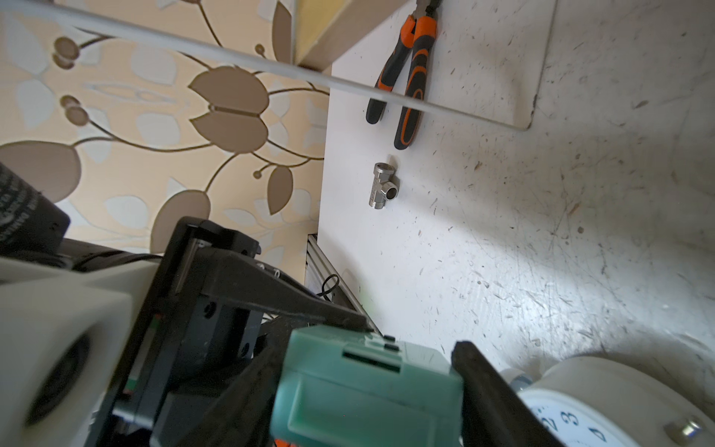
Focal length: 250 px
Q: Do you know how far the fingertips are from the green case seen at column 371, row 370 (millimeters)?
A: 24
